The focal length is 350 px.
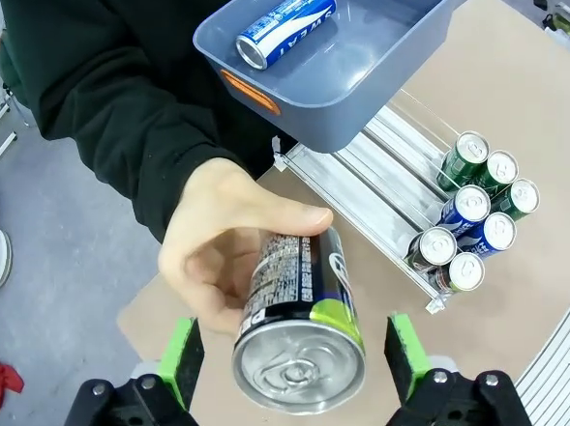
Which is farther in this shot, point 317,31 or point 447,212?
point 447,212

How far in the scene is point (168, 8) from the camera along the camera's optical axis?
38.1 cm

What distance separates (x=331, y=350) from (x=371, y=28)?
41.6cm

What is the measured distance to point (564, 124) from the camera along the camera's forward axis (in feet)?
1.853

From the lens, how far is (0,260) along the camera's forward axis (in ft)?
5.278

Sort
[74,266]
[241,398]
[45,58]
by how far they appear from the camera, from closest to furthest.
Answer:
[45,58]
[241,398]
[74,266]

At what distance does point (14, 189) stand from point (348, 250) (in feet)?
7.680

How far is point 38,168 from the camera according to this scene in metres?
1.855

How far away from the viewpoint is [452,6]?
312 mm

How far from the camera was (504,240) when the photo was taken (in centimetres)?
40.1

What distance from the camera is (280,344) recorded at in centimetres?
12.6

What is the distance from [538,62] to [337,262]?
0.820 metres

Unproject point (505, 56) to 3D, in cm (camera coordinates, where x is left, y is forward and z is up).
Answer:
(-50.3, 62.7, 36.2)

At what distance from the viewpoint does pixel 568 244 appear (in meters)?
0.504

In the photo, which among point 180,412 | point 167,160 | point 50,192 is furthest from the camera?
point 50,192

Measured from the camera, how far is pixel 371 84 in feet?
0.959

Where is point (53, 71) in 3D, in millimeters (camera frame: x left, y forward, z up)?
(277, 326, 168)

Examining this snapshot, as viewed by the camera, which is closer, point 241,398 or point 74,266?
point 241,398

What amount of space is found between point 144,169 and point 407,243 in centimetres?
43.1

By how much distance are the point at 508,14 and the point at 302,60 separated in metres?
0.691

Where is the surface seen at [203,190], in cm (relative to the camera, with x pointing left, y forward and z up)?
(5.3, 22.2, 1.4)

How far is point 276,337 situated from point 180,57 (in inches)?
16.83

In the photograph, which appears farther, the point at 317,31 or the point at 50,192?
the point at 50,192
